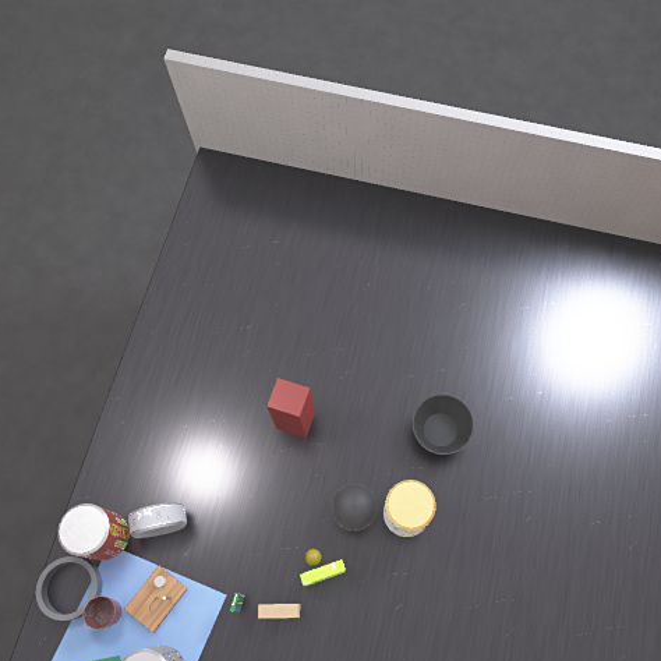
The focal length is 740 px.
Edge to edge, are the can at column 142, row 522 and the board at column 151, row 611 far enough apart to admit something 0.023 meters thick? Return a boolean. true
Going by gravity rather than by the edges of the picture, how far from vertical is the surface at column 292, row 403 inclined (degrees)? 90°
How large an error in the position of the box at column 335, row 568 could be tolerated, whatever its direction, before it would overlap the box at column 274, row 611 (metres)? 0.027 meters
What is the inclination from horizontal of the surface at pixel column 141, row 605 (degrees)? 1°
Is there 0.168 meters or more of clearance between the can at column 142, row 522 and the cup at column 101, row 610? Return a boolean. false
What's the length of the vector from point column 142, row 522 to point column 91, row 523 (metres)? 0.072 meters
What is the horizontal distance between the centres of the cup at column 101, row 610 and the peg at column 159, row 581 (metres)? 0.089 meters
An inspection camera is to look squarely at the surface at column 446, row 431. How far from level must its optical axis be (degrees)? 90°
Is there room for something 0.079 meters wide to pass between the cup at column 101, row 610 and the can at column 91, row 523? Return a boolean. false
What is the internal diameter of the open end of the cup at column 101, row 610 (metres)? 0.045 meters
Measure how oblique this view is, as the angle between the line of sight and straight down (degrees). 21°
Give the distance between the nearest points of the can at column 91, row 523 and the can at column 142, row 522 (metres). 0.012 meters
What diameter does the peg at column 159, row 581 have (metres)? 0.016 meters
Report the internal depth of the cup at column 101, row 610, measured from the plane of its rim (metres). 0.040 meters
